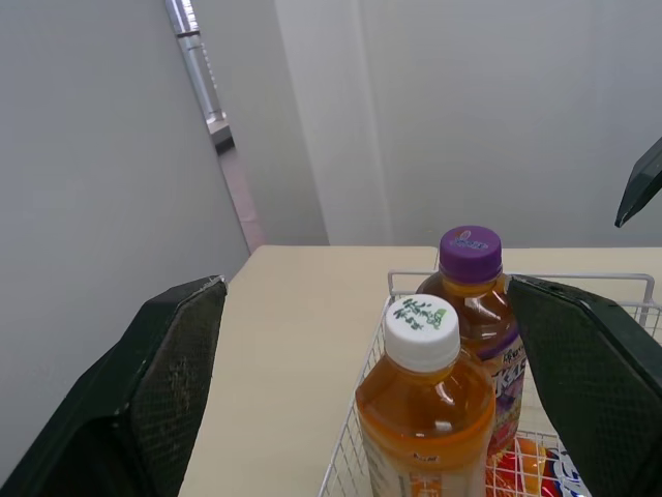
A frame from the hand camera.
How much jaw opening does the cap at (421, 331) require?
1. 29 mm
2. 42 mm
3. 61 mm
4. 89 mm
1
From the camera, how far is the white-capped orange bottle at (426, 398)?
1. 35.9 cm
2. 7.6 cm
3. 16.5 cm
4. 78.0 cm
3
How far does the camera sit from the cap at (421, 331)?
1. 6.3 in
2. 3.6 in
1
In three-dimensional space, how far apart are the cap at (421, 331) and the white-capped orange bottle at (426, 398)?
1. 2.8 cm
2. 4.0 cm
1
